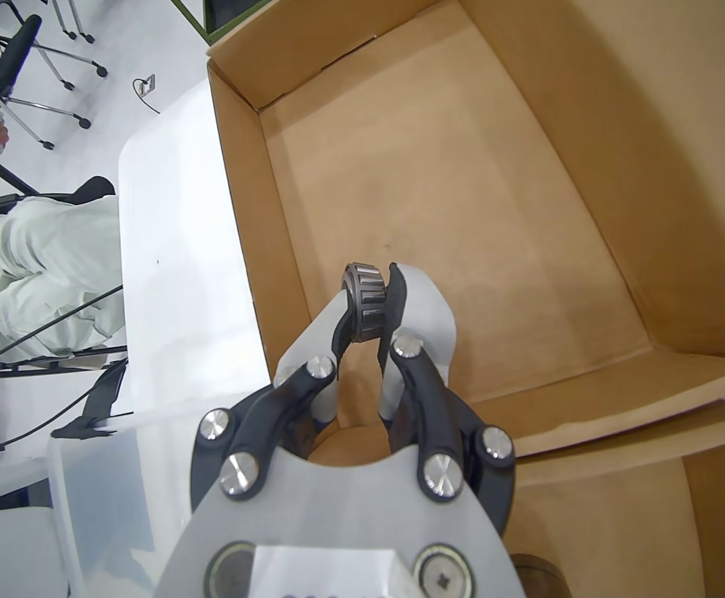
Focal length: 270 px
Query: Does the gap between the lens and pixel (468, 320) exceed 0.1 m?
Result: Yes
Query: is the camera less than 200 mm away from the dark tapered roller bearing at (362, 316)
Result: Yes
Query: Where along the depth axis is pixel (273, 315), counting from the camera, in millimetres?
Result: I'd say 170 mm.
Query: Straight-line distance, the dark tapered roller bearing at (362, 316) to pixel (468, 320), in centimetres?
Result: About 8.8 cm, straight-line.
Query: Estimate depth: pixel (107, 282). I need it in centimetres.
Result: Maybe 45.1 cm.
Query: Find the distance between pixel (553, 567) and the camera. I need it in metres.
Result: Maybe 0.137 m.
